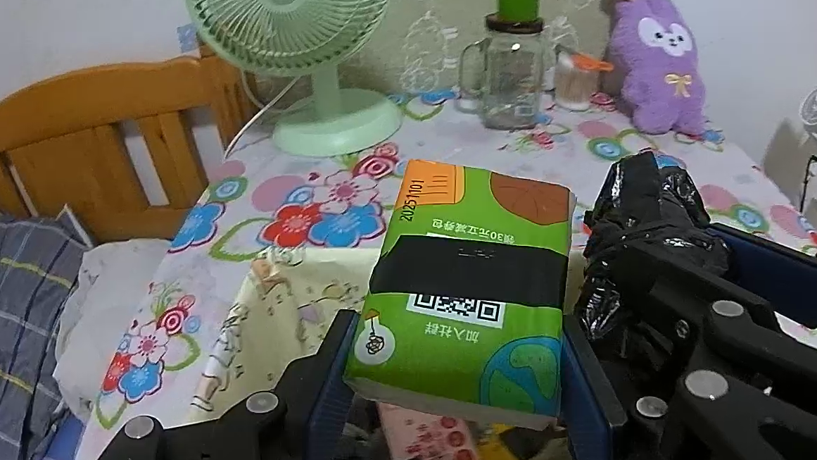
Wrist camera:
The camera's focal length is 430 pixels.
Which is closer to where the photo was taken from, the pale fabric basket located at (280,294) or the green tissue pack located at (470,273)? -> the green tissue pack
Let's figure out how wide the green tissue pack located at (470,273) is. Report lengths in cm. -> ~5.1 cm
